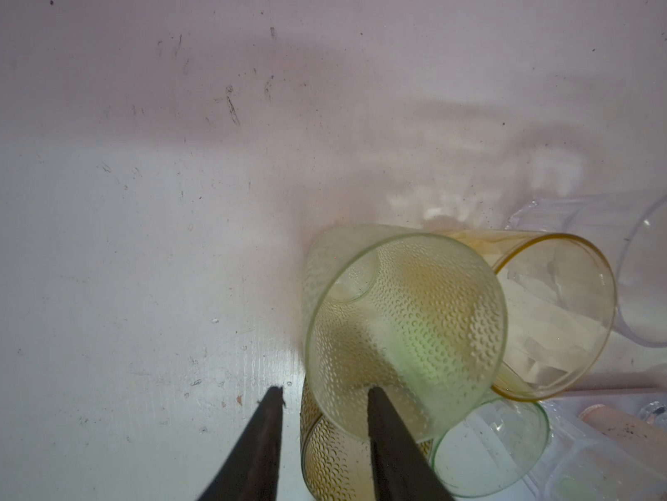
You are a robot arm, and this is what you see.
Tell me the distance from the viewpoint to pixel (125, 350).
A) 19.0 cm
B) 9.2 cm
A
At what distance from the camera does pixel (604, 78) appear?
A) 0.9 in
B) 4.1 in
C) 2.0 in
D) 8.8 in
D
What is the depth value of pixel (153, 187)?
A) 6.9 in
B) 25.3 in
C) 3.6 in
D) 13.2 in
A
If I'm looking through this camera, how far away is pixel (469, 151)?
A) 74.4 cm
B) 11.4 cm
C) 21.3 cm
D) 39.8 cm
C
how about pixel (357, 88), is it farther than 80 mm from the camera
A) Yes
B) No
A
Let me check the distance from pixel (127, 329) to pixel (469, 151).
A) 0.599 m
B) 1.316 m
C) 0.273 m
C
